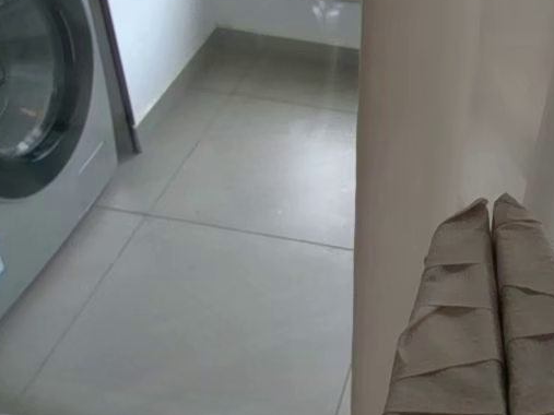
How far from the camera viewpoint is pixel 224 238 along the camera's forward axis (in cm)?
167.9

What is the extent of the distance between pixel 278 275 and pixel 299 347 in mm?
205

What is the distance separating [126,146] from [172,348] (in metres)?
0.60

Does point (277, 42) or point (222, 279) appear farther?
point (277, 42)

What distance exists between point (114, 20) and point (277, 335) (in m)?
0.80

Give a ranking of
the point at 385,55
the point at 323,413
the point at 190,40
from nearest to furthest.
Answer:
1. the point at 385,55
2. the point at 323,413
3. the point at 190,40

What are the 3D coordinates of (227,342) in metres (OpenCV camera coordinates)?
(-0.092, 0.278, 1.470)

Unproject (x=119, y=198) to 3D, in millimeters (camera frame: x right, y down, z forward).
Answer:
(-359, -15, 1804)

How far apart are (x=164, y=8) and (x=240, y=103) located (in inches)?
11.94

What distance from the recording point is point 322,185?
1803 mm

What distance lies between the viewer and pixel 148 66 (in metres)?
1.91

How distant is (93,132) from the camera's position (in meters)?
1.69

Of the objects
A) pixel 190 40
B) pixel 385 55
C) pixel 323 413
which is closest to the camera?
pixel 385 55

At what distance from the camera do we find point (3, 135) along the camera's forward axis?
1406mm

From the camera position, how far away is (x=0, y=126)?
1.39 m

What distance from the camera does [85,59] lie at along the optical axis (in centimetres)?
161.5

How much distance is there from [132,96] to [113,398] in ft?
2.54

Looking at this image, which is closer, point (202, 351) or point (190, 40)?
point (202, 351)

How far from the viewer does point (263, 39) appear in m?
2.23

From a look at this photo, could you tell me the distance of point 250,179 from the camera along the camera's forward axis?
1.82 meters

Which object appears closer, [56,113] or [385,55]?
[385,55]

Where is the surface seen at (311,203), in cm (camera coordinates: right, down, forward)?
(9.3, -0.5, 175.3)

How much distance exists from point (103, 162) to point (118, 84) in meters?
0.18
